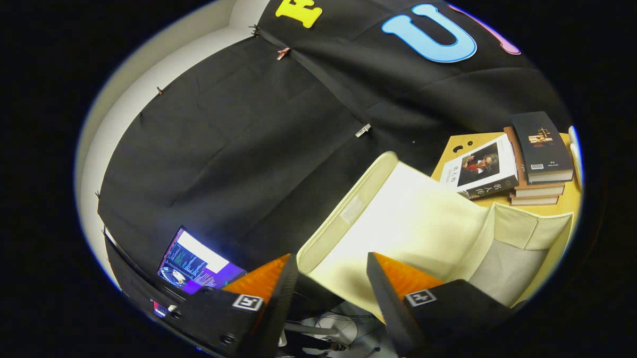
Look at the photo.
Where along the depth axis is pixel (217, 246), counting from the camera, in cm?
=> Approximately 72.5 centimeters.
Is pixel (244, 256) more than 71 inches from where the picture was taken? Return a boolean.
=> false
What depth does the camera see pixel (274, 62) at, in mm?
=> About 814 millimeters from the camera.
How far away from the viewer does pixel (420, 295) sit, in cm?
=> Roughly 5.5 centimeters.
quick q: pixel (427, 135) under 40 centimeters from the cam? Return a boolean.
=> false
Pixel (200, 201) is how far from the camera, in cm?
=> Depth: 73.0 centimeters.
